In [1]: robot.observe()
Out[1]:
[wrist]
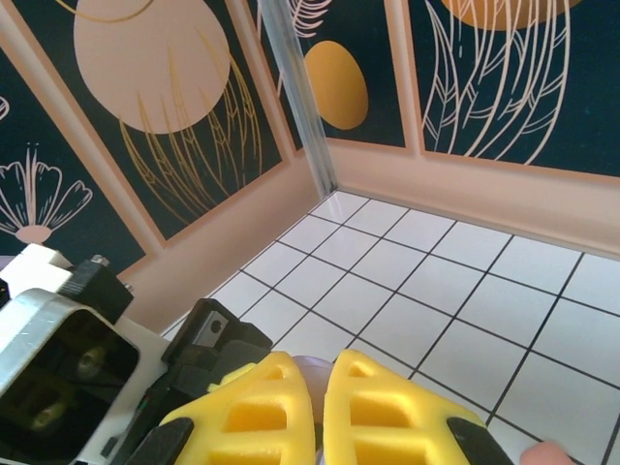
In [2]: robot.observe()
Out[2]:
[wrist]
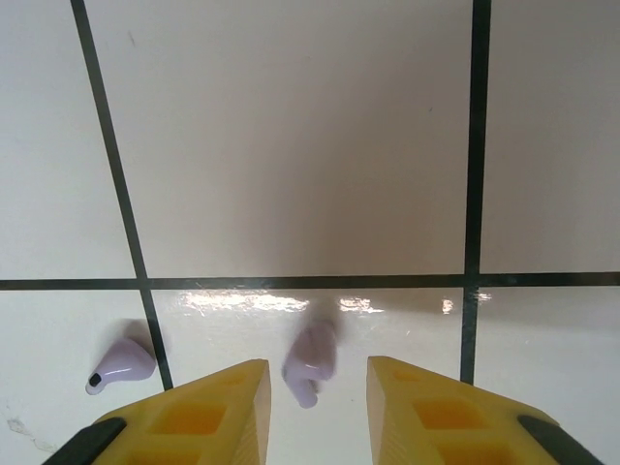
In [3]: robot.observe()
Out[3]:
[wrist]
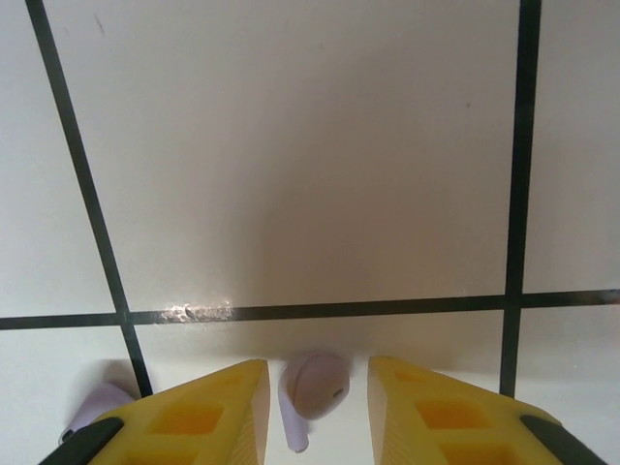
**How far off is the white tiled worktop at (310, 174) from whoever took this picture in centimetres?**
8.6

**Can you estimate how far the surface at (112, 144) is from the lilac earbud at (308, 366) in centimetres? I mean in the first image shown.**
64.3

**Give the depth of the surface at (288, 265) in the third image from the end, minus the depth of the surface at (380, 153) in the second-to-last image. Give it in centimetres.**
63.7

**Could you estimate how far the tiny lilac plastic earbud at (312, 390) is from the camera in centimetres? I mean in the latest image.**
9.5

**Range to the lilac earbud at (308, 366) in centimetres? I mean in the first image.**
8.3

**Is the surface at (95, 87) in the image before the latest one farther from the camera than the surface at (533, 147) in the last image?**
Yes

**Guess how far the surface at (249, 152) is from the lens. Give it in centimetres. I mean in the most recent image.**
8.6

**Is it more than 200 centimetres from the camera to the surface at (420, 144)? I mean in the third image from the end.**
No

